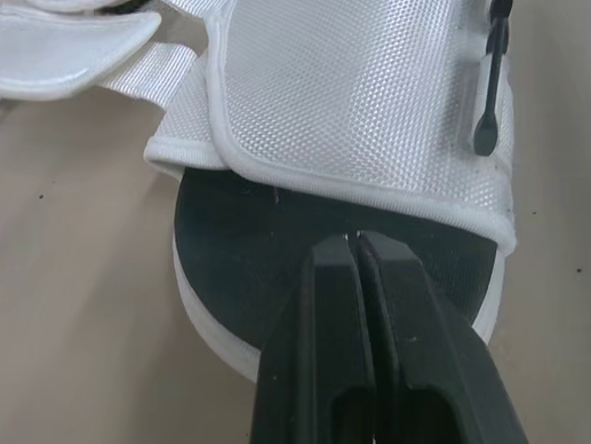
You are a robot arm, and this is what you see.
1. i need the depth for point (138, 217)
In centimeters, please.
Looks like 17.3 cm.
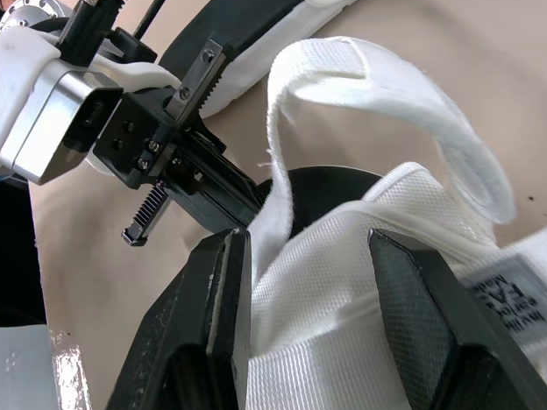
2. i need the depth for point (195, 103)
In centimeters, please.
Looks like 16.5 cm.
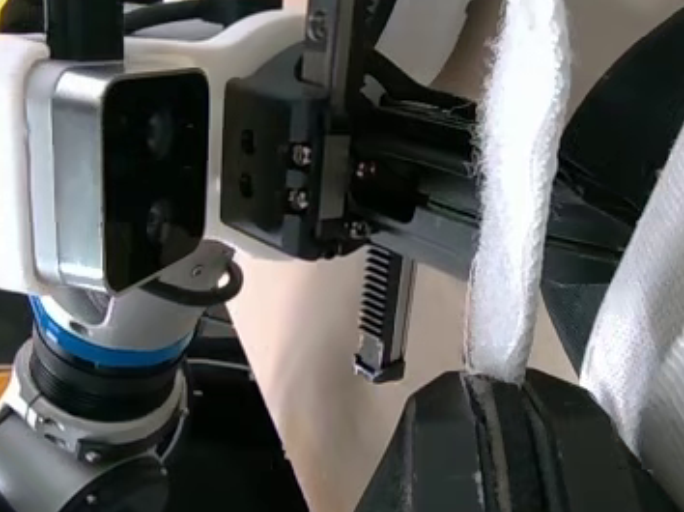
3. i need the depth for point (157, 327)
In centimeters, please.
Looks like 28.3 cm.
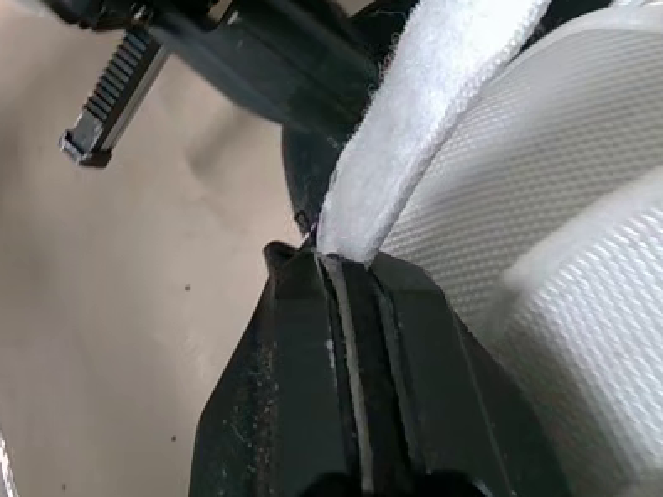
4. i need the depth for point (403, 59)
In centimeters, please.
Looks like 8.4 cm.
